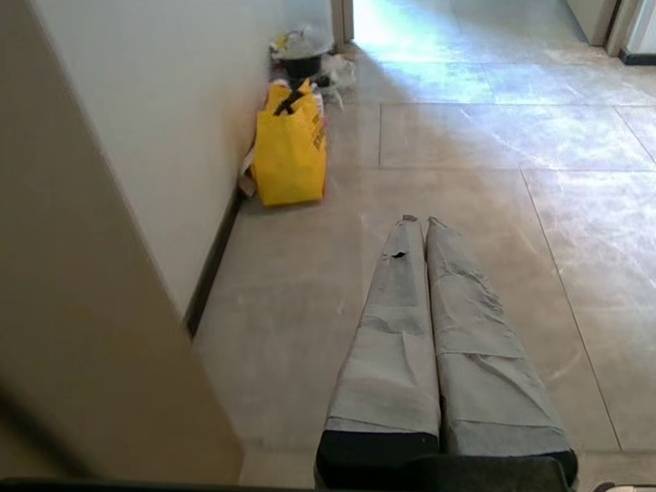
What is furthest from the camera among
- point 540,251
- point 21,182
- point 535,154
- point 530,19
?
point 530,19

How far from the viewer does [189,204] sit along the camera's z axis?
3.188 feet

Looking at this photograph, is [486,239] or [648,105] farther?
[648,105]

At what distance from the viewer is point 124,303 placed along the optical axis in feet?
1.344

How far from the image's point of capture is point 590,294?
37.25 inches

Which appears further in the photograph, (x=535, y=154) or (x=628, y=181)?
(x=535, y=154)

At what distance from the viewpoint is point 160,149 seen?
85.7 cm

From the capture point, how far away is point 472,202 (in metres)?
1.209

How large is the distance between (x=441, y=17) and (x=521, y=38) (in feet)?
1.515

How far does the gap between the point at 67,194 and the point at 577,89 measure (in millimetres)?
1810

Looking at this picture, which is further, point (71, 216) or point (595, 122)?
point (595, 122)

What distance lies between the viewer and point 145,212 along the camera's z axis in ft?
2.642

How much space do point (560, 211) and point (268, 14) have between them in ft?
3.686

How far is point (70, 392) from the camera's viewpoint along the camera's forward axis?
1.109ft

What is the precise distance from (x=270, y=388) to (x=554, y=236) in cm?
75.1

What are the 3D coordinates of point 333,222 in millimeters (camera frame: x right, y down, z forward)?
(17, -59, 1187)

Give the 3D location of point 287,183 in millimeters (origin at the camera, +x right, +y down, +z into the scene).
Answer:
(-97, -154, 1177)

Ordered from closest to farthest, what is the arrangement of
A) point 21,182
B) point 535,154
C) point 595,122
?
1. point 21,182
2. point 535,154
3. point 595,122

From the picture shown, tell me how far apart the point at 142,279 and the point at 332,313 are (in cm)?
56.3

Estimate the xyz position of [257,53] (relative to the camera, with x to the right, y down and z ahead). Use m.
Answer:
(-0.209, -0.581, 1.455)

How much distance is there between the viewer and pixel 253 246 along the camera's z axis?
3.735 ft

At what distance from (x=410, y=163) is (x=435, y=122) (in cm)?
26.9

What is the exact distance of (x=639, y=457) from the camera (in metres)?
0.692
